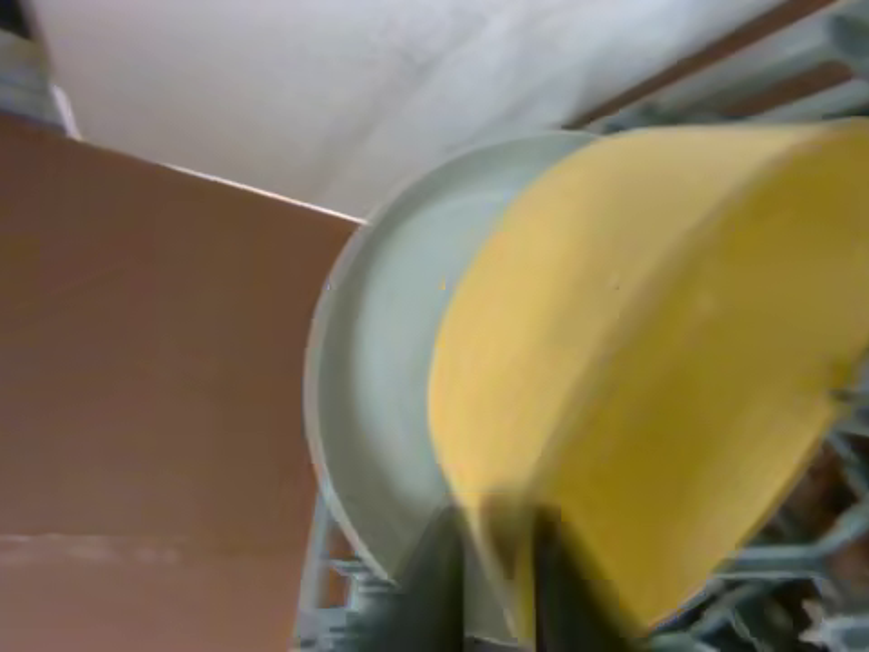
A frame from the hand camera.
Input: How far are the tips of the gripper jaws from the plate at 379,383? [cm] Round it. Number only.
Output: 12
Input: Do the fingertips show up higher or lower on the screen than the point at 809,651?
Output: higher
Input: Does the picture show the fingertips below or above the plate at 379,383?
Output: below
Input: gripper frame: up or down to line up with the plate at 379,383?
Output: down
